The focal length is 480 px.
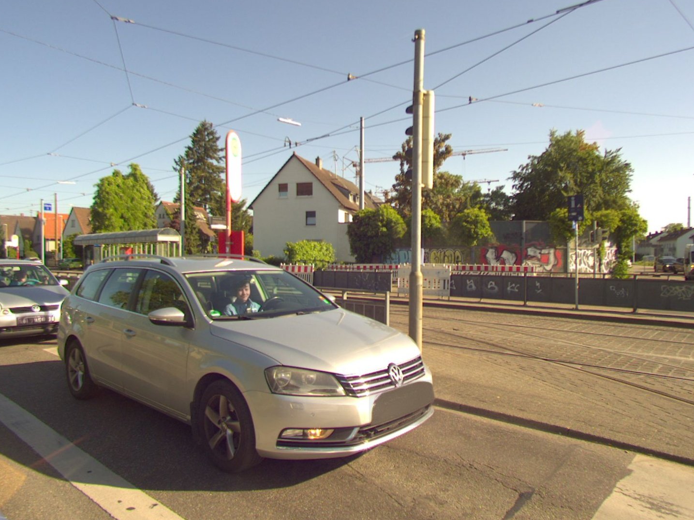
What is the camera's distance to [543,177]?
48834 millimetres

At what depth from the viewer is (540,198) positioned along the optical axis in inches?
1988

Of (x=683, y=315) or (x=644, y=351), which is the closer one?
(x=644, y=351)

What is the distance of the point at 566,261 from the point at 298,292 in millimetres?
27185

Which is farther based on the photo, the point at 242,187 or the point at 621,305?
the point at 621,305

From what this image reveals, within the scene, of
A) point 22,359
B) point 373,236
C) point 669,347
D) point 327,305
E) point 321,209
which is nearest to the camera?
point 327,305

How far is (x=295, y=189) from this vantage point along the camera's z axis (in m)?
48.0

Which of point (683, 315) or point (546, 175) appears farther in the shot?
point (546, 175)

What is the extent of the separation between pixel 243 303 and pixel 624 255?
32.2 meters

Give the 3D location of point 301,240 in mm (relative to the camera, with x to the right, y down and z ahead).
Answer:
(-4520, -1863, 47805)

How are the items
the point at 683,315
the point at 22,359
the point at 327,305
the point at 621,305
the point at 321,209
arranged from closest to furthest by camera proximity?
the point at 327,305 < the point at 22,359 < the point at 683,315 < the point at 621,305 < the point at 321,209

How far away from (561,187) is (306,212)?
89.9 feet

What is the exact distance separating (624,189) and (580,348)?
4902 cm

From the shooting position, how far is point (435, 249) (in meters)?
28.8

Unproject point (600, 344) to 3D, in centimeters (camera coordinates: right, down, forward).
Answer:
(465, 150, 879)

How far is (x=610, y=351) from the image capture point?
8137mm

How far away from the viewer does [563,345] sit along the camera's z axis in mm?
8641

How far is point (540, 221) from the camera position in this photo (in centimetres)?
4933

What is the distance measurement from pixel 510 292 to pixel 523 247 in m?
14.5

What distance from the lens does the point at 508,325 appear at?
11.4m

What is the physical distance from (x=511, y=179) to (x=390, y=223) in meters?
33.9

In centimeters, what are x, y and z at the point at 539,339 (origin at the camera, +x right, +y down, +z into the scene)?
(374, 149, 930)

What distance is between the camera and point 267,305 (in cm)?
542
